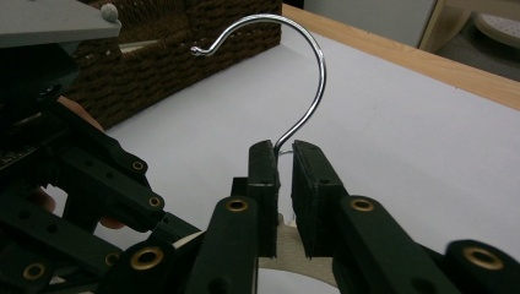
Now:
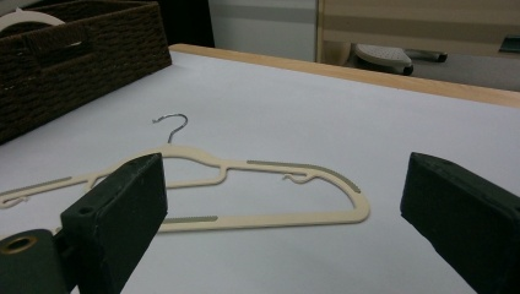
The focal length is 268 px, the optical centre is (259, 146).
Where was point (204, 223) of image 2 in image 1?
out of view
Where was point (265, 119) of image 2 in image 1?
[450, 203]
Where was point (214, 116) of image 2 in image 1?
[358, 173]
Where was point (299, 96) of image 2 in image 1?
[502, 160]
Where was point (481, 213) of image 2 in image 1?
on the gripper
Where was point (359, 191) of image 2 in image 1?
out of view
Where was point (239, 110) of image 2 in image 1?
[399, 169]
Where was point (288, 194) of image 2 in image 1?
out of view
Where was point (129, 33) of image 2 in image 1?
[238, 0]
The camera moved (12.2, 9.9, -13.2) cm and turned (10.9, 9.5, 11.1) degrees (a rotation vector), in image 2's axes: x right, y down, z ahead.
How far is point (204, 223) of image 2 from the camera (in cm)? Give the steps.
Same point in image 1: out of view, so can't triangulate
Estimated depth ≈ 23.5 cm
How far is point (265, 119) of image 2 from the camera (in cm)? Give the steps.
Same point in image 1: (450, 203)
Lens distortion: small
Without the rotation = (450, 203) rotated by (-10.9, -9.5, -11.1) degrees = (408, 218)
Parallax in x = 408 - 265 = 143 px
Pixels from centre = 408 - 259 = 149 px
Depth = (focal length * move right - pixels from centre * move ahead) / parallax = (268 * 12.2 - 149 * (-13.2)) / 143 = (3269.6 - (-1966.8)) / 143 = 5236.4 / 143 = 36.6 cm
